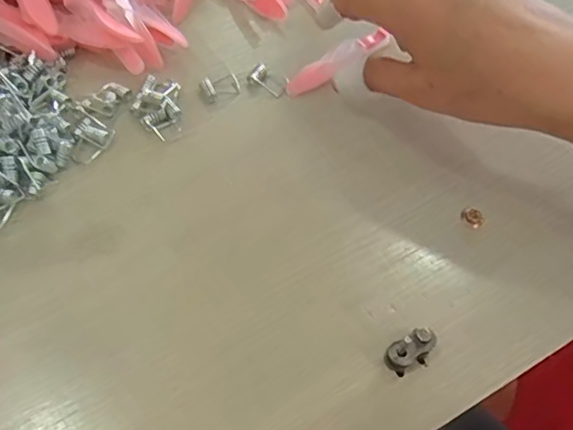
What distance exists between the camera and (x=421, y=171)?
315mm

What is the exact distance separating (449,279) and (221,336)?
11.8 cm

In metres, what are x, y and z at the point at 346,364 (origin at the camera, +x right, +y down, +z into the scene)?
(0.028, 0.070, 0.254)

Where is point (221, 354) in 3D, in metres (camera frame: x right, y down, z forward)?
(-0.031, 0.066, 0.254)

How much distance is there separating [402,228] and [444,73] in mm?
82

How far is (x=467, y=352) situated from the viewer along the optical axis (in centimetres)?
26.1

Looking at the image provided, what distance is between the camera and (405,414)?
245mm

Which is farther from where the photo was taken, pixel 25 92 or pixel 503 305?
pixel 25 92

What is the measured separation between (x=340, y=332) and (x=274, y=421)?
5.2cm

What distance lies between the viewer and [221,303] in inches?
10.45

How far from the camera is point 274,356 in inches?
10.04

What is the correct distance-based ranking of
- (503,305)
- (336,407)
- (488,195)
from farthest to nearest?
(488,195) > (503,305) > (336,407)

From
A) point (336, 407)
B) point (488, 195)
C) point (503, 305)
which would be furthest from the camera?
point (488, 195)

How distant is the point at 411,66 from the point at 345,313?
12.4cm

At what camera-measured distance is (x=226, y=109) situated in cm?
32.4

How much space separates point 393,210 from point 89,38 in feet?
0.680

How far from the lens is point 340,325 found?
263 mm

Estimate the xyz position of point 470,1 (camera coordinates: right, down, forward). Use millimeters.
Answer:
(81, -94, 251)

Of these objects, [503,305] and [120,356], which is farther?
[503,305]

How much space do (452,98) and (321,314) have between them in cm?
11.9

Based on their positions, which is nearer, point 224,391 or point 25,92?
point 224,391

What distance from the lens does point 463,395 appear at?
252 mm

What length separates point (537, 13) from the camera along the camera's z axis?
25.0 centimetres
